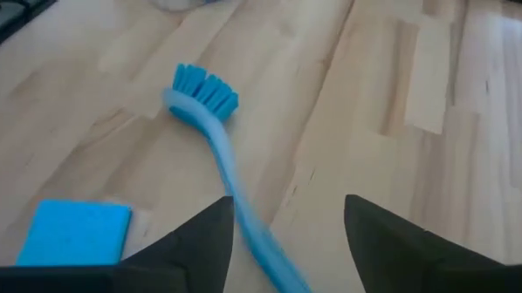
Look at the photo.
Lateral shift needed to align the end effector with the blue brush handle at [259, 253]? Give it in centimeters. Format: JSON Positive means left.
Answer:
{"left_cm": 1.4}
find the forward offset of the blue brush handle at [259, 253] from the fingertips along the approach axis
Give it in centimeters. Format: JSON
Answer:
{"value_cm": 6.9}
